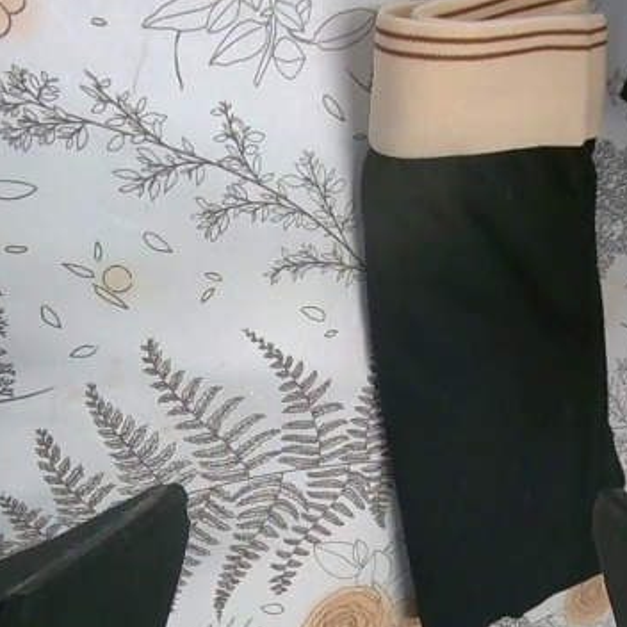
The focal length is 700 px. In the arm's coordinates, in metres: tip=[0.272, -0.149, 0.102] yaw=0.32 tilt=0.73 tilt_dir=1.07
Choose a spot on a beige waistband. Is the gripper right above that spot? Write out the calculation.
Beige waistband: pixel (494, 66)
Where the gripper would land: (242, 388)
Offset right in the picture ≈ 0.066 m
Offset up in the picture ≈ 0.089 m
Picture right, in the arm's axes = (cos(yaw), sin(yaw)) = (cos(0.32), sin(0.32)) = (0.949, 0.315)
Picture up, in the arm's axes = (-sin(yaw), cos(yaw)) = (-0.315, 0.949)
Move = offset right · picture right + offset up · picture up = 0.066 · (0.949, 0.315) + 0.089 · (-0.315, 0.949) = (0.035, 0.105) m
Goal = tip + move = (0.272, -0.149) + (0.035, 0.105) = (0.307, -0.044) m
Distance to move = √(0.035² + 0.105²) = 0.111 m
Lined up (within 0.02 m)? 0.111 ≥ 0.02, so no
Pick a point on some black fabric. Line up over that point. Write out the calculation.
Black fabric: pixel (483, 278)
Where the gripper would land: (242, 388)
Offset right in the picture ≈ 0.072 m
Offset up in the picture ≈ 0.030 m
Picture right, in the arm's axes = (cos(yaw), sin(yaw)) = (cos(0.32), sin(0.32)) = (0.949, 0.315)
Picture up, in the arm's axes = (-sin(yaw), cos(yaw)) = (-0.315, 0.949)
Move = offset right · picture right + offset up · picture up = 0.072 · (0.949, 0.315) + 0.030 · (-0.315, 0.949) = (0.059, 0.051) m
Goal = tip + move = (0.272, -0.149) + (0.059, 0.051) = (0.331, -0.098) m
Distance to move = √(0.059² + 0.051²) = 0.078 m
Lined up already (within 0.02 m)? 0.078 ≥ 0.02, so no
